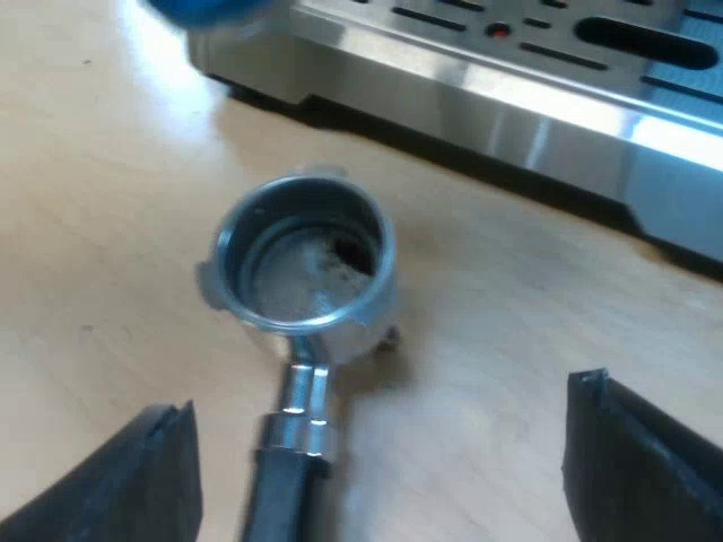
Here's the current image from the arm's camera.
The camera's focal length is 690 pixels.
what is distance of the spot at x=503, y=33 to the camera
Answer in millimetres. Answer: 290 millimetres
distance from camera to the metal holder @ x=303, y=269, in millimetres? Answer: 236 millimetres
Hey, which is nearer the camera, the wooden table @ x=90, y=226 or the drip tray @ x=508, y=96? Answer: the drip tray
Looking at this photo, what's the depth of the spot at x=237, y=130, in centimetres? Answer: 35.5 centimetres
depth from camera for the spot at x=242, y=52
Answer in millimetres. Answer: 333 millimetres
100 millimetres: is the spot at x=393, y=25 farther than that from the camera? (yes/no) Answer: yes
